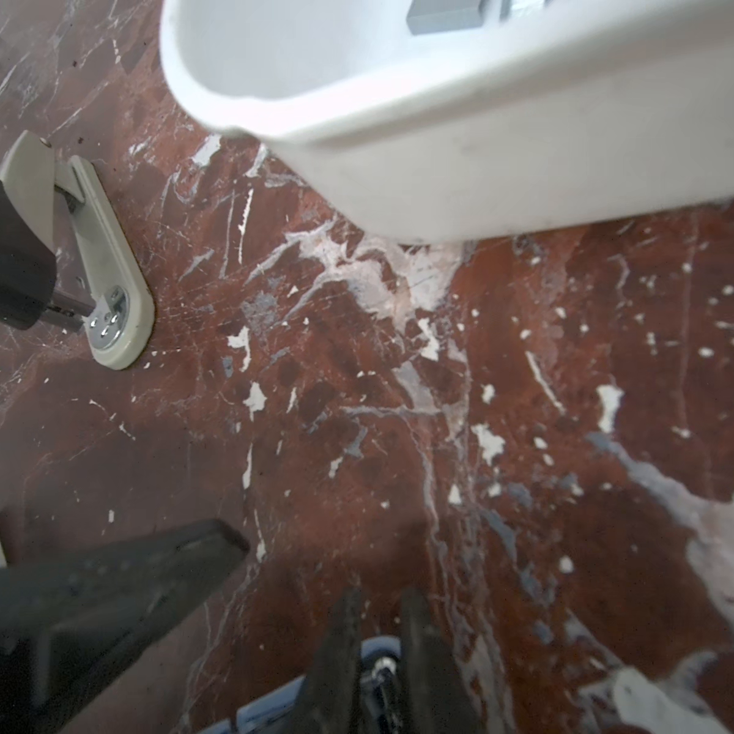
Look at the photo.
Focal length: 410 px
Prompt: how far is the white tub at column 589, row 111 in front of gripper along the direction its pointing
Round it. Spell it out.
Response: one centimetre

Prompt: I'm the arm. In my wrist camera, how far is the white tub above or below where I'm pointing? Round it. Spell it out.
Response: nine centimetres up

Prompt: How far left or right should I steer the arm to line up with the white tub? Round it. Spell it out.
Response: three centimetres to the right

